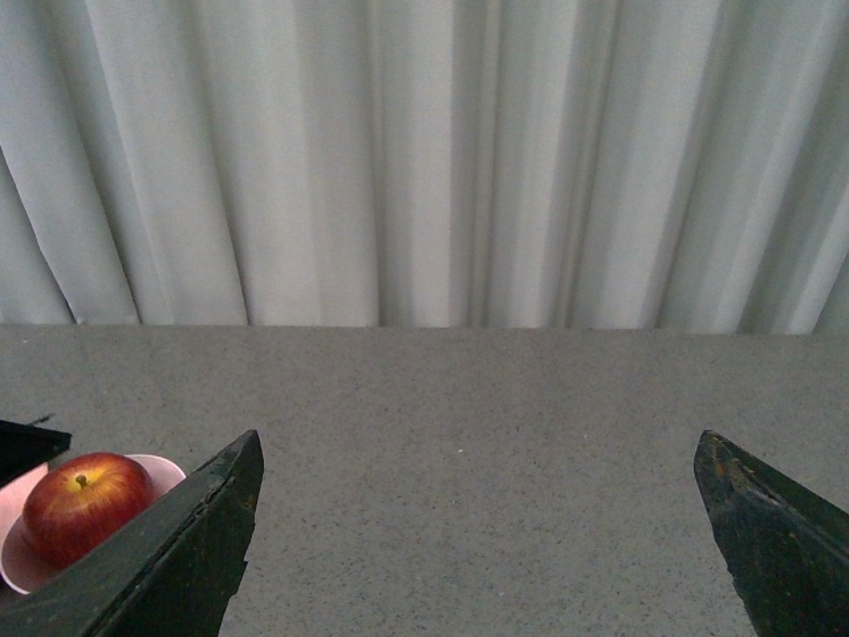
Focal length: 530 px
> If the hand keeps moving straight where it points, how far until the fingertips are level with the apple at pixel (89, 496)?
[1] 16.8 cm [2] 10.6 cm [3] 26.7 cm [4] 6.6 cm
1
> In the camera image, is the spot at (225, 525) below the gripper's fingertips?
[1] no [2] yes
2
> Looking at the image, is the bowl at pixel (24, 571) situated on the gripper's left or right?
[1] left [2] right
1
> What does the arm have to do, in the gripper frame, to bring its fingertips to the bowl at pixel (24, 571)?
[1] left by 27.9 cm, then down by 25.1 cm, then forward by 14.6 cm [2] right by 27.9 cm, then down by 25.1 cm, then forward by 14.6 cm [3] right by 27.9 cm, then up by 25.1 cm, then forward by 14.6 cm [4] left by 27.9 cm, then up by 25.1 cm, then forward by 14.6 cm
1
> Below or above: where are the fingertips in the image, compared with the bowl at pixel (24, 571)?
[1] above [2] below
1
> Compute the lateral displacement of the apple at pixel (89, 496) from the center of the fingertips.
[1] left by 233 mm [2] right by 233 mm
1
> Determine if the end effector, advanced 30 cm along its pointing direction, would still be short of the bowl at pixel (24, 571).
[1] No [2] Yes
1
